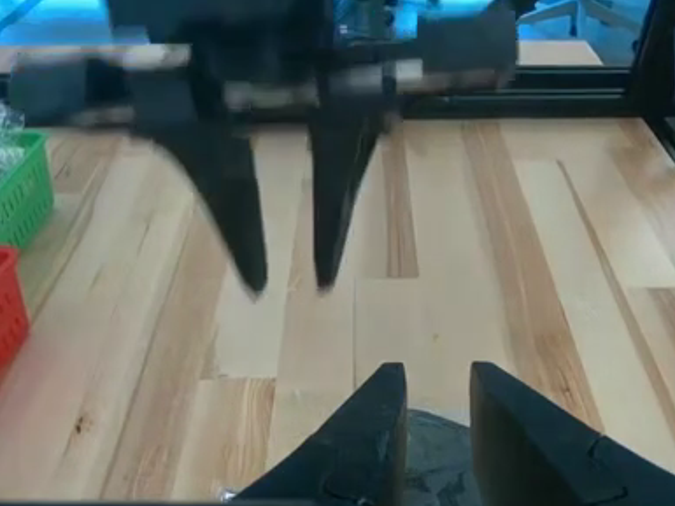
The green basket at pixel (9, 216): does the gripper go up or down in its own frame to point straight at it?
Down

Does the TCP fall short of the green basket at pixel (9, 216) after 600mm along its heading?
No

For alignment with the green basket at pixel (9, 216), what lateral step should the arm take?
26.6cm left

